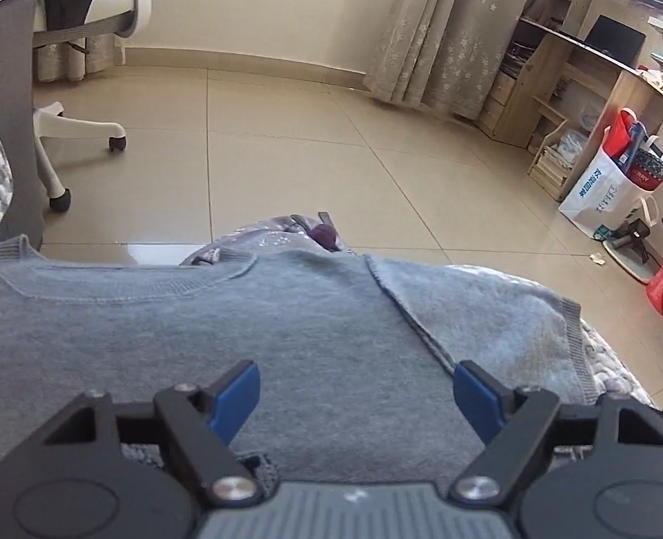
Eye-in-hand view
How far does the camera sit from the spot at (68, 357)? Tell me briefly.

Relative to the camera, the spot at (68, 357) sits at a depth of 167 mm.

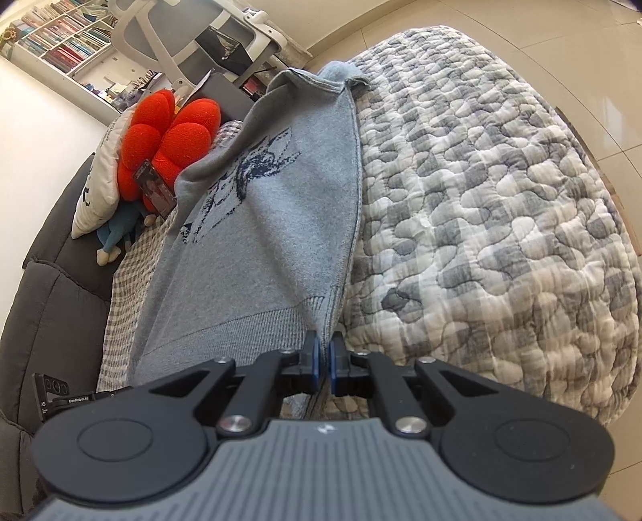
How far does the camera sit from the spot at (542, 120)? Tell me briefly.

Relative to the camera, the spot at (542, 120) sits at a depth of 149 mm.

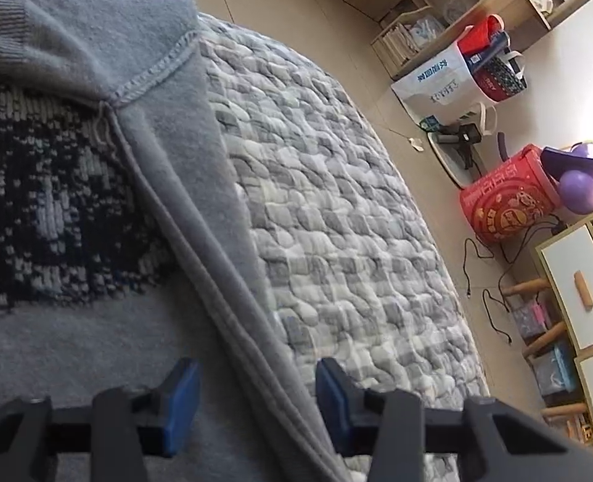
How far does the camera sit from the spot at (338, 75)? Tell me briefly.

Relative to the camera, the spot at (338, 75) sits at a depth of 1502 mm.

